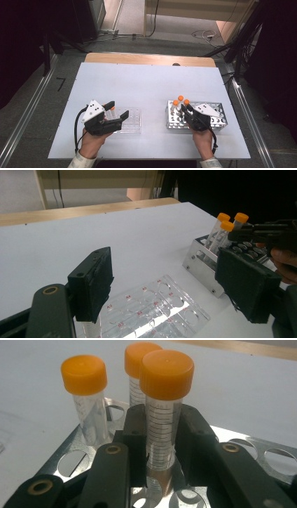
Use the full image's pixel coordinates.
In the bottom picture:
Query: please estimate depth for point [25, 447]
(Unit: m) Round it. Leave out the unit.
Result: 0.21
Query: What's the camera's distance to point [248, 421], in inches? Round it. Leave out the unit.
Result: 9
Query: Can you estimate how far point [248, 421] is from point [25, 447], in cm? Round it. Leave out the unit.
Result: 26
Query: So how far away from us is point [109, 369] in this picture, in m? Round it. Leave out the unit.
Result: 0.32
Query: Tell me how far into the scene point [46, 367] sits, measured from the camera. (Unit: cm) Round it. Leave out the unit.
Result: 32
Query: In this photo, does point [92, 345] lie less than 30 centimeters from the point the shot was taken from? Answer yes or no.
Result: no
